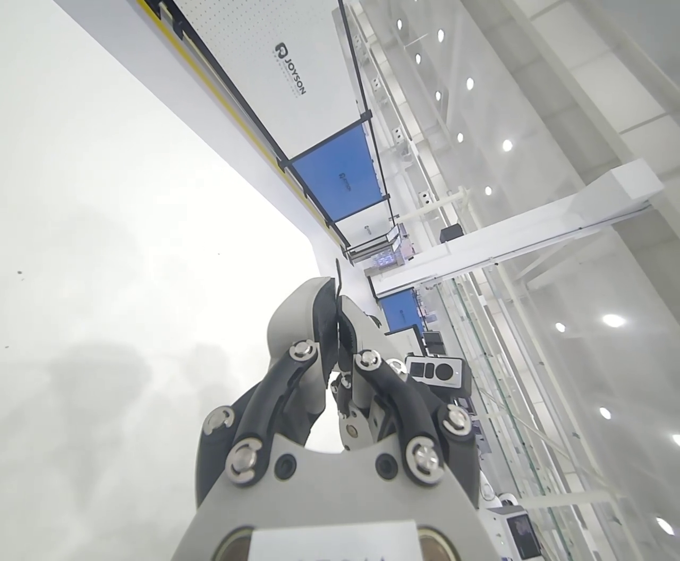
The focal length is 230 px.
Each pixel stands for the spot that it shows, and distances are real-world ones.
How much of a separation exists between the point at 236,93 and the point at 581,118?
3.216m

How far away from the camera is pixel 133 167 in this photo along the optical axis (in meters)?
0.254

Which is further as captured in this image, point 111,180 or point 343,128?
point 343,128

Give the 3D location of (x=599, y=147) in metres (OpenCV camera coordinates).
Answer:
(2.553, -1.320, 2.267)

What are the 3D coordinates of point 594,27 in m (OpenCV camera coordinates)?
(2.503, -2.476, 2.269)

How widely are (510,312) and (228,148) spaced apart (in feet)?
15.915

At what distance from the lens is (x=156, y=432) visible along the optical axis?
0.203m

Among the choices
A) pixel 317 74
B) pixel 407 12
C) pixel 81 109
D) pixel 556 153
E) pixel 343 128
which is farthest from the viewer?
pixel 407 12

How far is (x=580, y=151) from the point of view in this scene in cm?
242.4

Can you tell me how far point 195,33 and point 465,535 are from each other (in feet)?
7.129

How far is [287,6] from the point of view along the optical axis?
51.46 inches

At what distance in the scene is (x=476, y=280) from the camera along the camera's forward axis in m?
4.538

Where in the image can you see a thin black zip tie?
(337,272)

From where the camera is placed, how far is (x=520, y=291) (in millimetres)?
3922

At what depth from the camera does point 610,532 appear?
3.348 meters

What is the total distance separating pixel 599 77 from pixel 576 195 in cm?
104.7

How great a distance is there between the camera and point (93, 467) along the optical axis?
0.162 metres

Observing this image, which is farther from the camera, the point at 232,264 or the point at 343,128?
the point at 343,128
